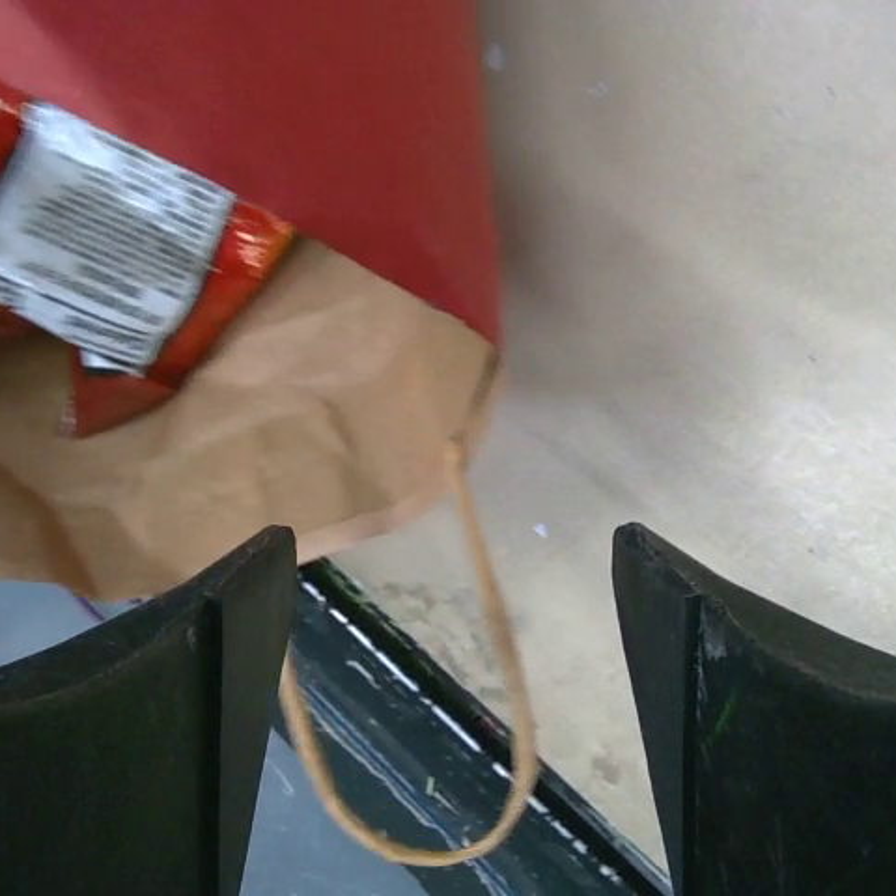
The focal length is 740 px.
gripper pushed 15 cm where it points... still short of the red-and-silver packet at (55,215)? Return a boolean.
false
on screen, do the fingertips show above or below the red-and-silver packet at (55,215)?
The fingertips appear below the red-and-silver packet at (55,215) in the picture.
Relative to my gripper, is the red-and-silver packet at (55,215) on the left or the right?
I'd say left.
